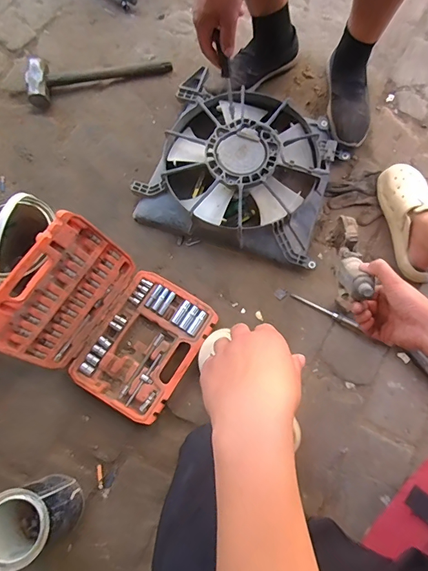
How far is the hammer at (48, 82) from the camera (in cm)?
93.7
